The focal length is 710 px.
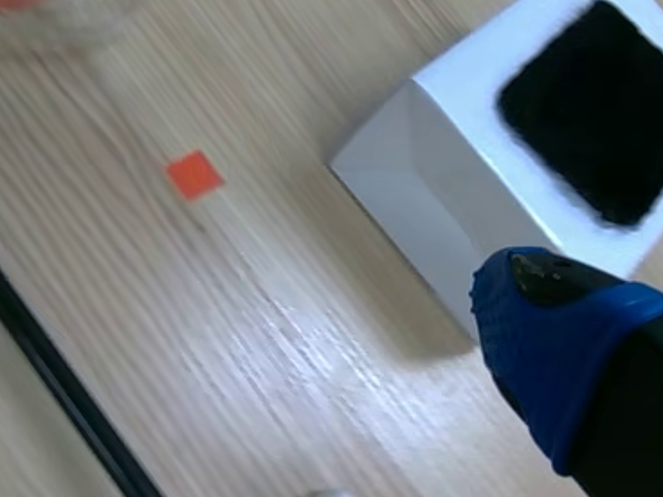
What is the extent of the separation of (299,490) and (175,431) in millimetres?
56

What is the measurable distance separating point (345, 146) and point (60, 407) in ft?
0.545

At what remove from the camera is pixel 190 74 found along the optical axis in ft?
1.053

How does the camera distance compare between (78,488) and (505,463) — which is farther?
(505,463)

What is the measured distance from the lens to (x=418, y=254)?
330 mm

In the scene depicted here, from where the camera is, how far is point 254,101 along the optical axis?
0.331 meters

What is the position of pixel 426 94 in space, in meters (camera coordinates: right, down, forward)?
(0.035, -0.058, 0.272)

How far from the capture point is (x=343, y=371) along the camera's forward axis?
0.308 m

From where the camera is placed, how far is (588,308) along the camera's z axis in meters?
0.090

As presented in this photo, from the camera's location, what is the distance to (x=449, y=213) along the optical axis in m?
0.300

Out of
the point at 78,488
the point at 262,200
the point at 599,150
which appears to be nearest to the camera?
the point at 78,488

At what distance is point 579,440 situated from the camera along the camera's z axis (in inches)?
3.73

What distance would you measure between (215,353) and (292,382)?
3.5cm

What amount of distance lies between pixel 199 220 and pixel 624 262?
17.0 centimetres

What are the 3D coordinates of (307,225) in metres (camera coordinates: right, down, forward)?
(-0.012, -0.010, 0.323)

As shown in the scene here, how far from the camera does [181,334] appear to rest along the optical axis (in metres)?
0.283

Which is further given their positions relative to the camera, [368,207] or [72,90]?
[368,207]

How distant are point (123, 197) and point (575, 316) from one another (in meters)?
0.233

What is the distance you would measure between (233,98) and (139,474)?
0.175 metres

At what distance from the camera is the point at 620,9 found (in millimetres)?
332

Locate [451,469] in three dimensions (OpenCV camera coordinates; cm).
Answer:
(5.2, 9.7, 31.6)

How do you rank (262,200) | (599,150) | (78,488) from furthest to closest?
1. (262,200)
2. (599,150)
3. (78,488)

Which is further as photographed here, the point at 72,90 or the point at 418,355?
the point at 418,355
